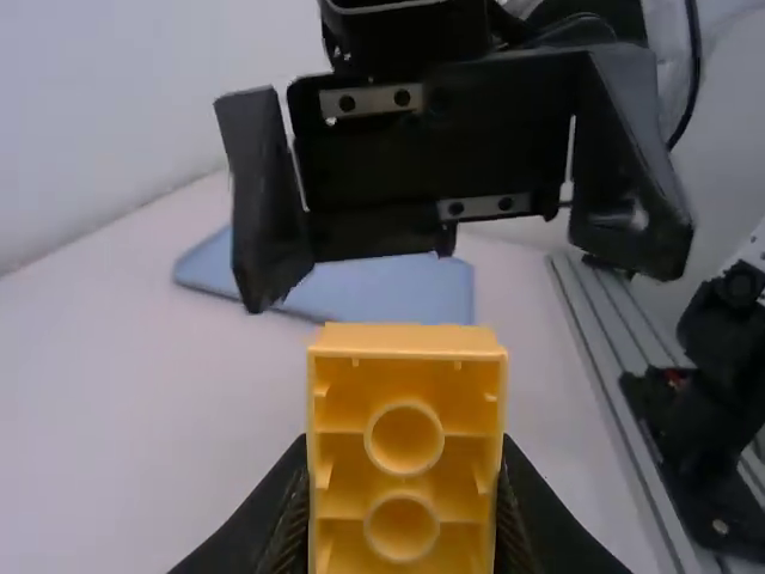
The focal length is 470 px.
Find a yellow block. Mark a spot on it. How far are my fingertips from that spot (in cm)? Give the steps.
Where the fingertips would meet: at (395, 461), depth ≈ 9.5 cm
Yellow block: at (408, 400), depth ≈ 7.4 cm
Ahead = object depth − fingertip depth = 7.4 − 9.5 = -2.1 cm
Right of the fingertips ≈ 0.2 cm
Down from the fingertips ≈ -1.7 cm
Distance = √(ahead² + right² + down²) = √((-2.1)² + 0.2² + (-1.7)²) = 2.7 cm
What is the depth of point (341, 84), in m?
0.158
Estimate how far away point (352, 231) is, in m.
0.179
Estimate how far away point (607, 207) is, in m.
0.152
